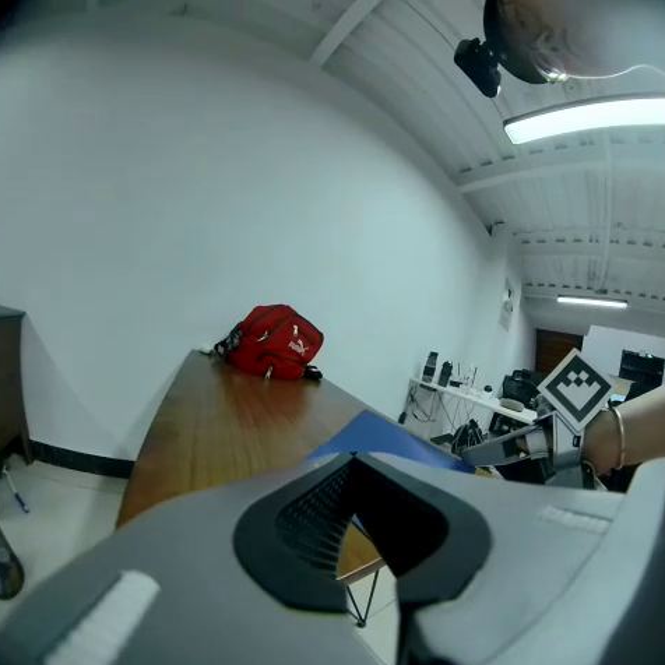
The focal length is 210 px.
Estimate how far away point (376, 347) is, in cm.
138.5
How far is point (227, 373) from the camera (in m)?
0.66
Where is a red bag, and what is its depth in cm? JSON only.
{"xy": [274, 345], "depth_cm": 77.8}
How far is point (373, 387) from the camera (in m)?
1.44
